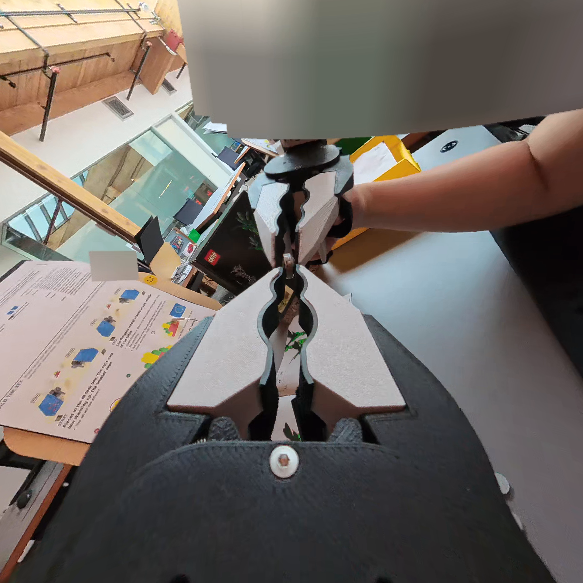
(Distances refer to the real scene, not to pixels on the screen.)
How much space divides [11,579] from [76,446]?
2119 mm

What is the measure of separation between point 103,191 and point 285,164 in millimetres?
5459

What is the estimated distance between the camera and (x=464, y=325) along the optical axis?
326mm

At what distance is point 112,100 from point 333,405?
7189mm

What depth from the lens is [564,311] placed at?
0.25 m

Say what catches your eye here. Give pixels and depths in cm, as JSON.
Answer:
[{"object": "cardboard board", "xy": [79, 347], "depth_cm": 41.7}, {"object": "black lego box", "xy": [233, 252], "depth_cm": 51.1}, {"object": "grey table", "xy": [441, 315], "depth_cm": 35.3}, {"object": "yellow bin", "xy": [388, 158], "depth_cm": 55.5}]

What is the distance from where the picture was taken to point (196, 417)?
0.06m

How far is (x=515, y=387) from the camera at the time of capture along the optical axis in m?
0.26

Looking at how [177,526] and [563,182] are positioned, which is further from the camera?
[563,182]

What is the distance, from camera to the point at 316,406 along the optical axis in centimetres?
7.2

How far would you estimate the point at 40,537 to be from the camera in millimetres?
1114

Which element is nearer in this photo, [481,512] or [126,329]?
[481,512]

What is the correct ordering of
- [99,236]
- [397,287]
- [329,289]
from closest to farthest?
[329,289] < [397,287] < [99,236]

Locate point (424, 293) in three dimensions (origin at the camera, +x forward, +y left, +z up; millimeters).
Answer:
(393, -214, -3)

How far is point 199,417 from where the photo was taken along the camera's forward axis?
0.06 metres

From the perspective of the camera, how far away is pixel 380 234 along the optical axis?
0.55m

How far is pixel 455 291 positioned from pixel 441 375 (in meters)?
0.13

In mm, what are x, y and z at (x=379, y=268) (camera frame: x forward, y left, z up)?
(492, -176, 46)
